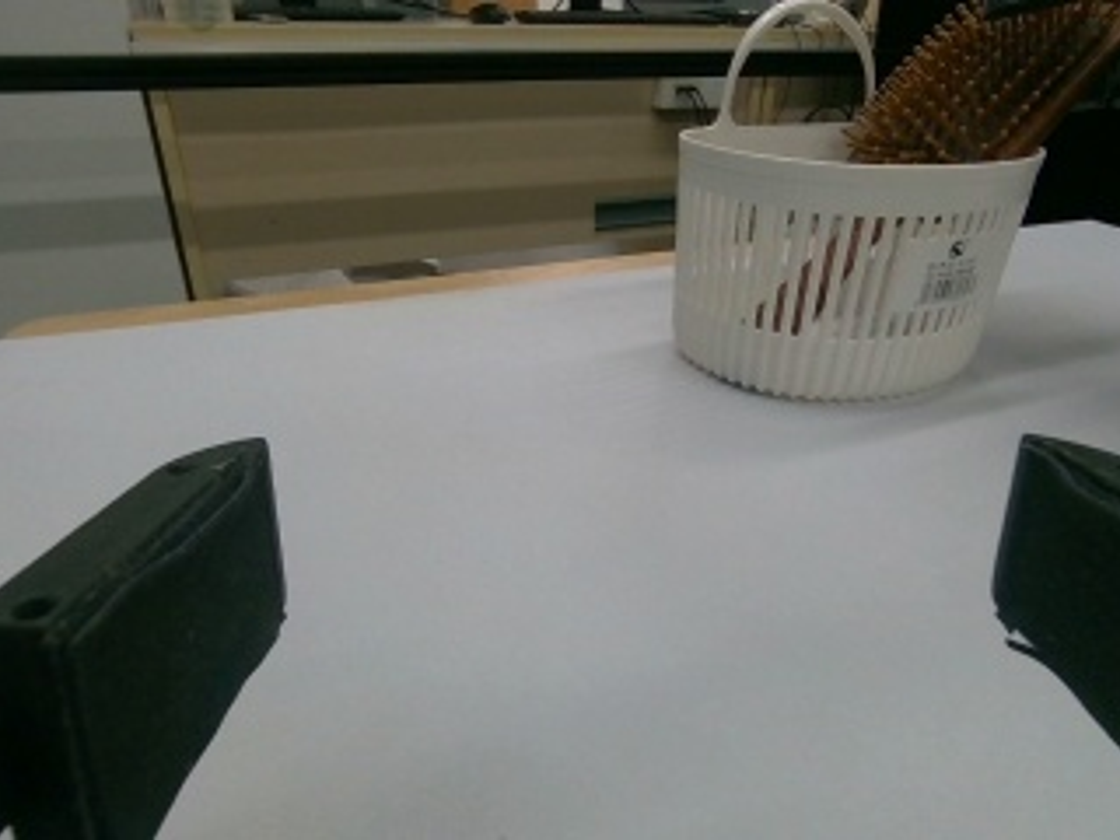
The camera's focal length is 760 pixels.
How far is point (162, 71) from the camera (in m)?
0.93
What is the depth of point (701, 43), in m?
1.39
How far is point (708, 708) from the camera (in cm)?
18.8
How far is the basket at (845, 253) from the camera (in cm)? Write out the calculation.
Actual span ≈ 14.4 cm
Opposite edges: (680, 158), (1001, 271)
Apparent span = sqrt((1001 - 680)^2 + (271 - 158)^2) = 340 px
Depth = focal length * actual span / apparent span = 760 * 14.4 / 340 = 32.2 cm
